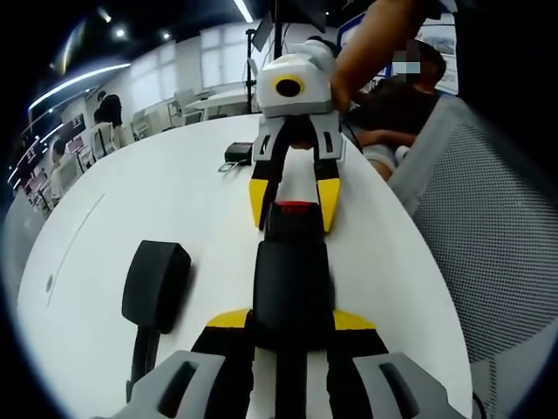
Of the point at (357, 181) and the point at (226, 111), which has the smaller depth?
the point at (357, 181)

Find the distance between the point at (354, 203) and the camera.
20.7 cm

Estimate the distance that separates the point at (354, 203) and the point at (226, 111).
256.0 cm

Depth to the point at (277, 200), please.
21.1 cm

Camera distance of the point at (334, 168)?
16.7 cm

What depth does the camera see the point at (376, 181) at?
24.5 cm

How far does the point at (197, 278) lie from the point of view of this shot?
13.9 cm

